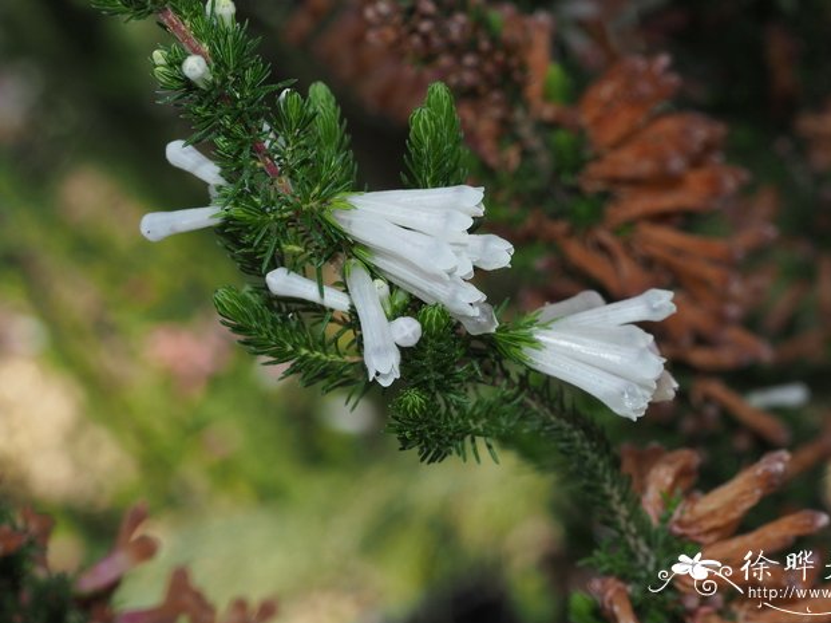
The estimated depth of the narrow flower tube at column 428, row 245 from the camera is 17.1 cm.
The estimated depth of the spot at column 656, row 503 from the camera is 21.1 cm.
The estimated depth of the spot at column 597, row 457 from the camera is 20.5 cm.
The estimated depth of the flower cluster at column 387, row 245 from the camera is 17.4 cm.
The estimated depth of the spot at column 668, row 267 from the camera is 25.8 cm.
The estimated depth of the spot at column 431, row 252 from the camera is 17.0 cm.
The actual distance between the flower cluster at column 387, row 245 and the narrow flower tube at column 428, row 245 is close to 0.6 cm.
The straight-line distance between the spot at column 656, row 503 and the spot at column 431, row 252 is 6.5 cm.
